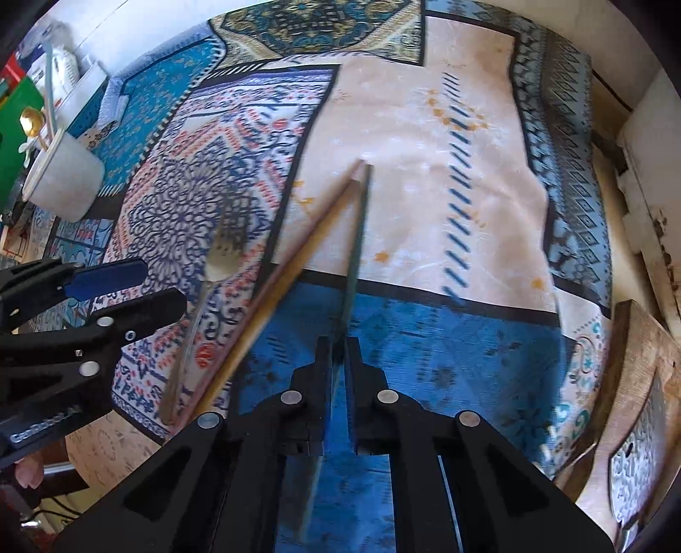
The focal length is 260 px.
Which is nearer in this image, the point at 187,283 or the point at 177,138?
the point at 187,283

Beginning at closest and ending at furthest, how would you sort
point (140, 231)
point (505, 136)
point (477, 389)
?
point (477, 389) < point (505, 136) < point (140, 231)

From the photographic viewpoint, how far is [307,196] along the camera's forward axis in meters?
0.151

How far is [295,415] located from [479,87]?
275 millimetres

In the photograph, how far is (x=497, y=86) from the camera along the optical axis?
159mm

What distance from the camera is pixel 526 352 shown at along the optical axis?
0.360ft

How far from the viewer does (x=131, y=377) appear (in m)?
0.141

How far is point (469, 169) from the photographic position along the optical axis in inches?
5.56

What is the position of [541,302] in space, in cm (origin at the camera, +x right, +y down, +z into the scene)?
(11.3, 1.1, 10.9)

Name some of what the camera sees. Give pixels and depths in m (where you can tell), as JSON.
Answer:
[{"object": "green chopstick", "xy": [356, 255], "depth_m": 0.139}, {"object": "white cup", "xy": [64, 179]}, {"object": "gold spoon", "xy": [32, 121]}]

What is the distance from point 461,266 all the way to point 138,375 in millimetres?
222

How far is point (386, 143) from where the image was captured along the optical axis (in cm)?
15.2

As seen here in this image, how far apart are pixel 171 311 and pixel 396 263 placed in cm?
11.9

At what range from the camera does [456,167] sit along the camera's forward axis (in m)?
0.143

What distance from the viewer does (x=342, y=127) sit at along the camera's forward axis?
0.522 ft

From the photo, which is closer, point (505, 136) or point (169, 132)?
point (505, 136)

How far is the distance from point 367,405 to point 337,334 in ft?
0.183

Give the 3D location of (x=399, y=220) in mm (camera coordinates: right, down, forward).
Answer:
(37, -34, 140)
